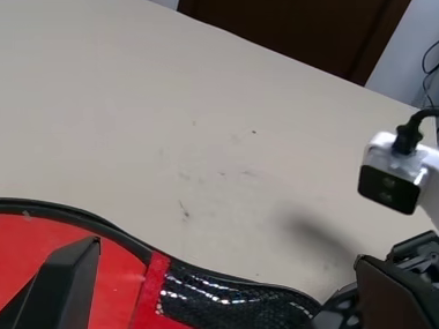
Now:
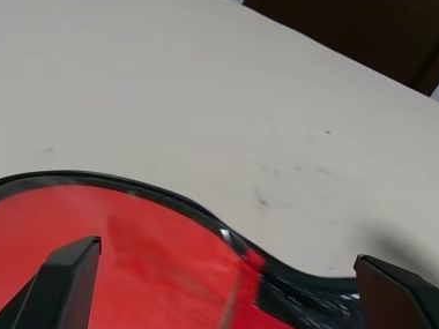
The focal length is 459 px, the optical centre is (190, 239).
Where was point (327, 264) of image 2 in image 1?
[253, 271]
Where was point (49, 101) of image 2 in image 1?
out of view
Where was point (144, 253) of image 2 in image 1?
hidden
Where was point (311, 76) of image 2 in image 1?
[234, 74]
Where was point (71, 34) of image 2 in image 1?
out of view
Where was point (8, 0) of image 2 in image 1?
out of view
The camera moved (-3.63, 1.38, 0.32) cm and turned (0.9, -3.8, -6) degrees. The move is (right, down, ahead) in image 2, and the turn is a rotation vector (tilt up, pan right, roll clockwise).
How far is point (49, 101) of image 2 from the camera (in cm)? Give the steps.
Match in image 1: out of view, so can't triangulate
Depth by eye ~ 35.5 cm
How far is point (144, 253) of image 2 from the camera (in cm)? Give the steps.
Match in image 1: hidden, so can't triangulate
Depth by eye ~ 25.7 cm
